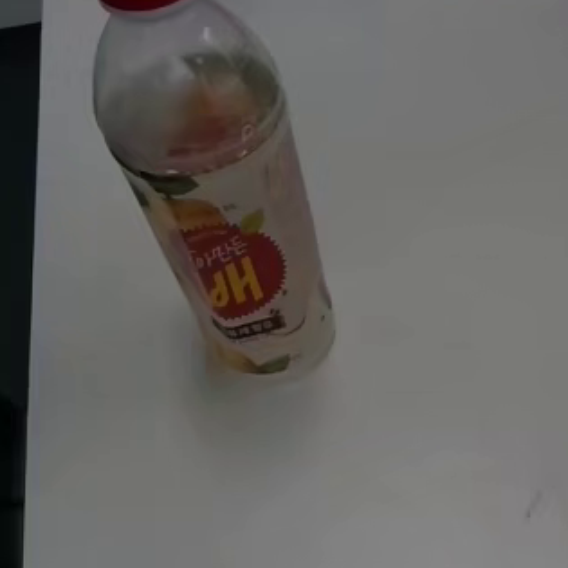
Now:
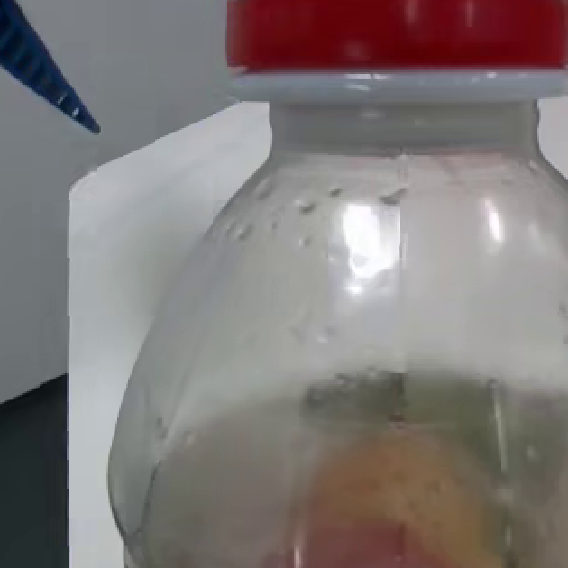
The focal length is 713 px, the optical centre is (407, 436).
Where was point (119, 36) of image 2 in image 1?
out of view
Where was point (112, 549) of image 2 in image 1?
[86, 134]
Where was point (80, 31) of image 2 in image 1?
out of view
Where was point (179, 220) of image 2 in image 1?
out of view
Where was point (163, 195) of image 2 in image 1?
out of view
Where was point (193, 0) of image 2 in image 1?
out of view
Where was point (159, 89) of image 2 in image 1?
out of view
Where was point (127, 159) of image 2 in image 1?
out of view
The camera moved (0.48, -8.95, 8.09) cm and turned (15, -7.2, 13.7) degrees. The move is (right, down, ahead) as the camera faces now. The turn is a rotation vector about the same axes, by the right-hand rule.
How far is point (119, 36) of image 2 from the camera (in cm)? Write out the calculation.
Same point in image 1: out of view, so can't triangulate
Depth by eye ≈ 124.1 cm
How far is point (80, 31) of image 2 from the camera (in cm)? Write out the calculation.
Same point in image 1: out of view, so can't triangulate
Depth by eye ≈ 122.3 cm
